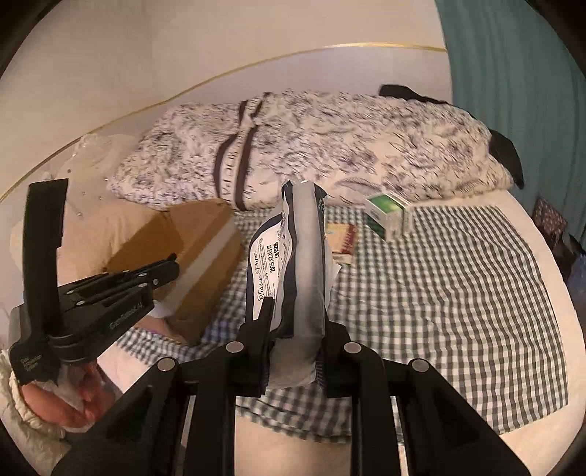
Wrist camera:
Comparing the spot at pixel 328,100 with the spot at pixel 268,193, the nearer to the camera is the spot at pixel 268,193.
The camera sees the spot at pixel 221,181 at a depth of 677 mm.
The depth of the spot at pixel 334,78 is 1000 mm.
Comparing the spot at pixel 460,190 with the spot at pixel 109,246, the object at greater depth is the spot at pixel 109,246.
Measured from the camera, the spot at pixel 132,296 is 115 mm away.
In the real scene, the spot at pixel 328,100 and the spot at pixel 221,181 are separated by 532 mm, point to point.
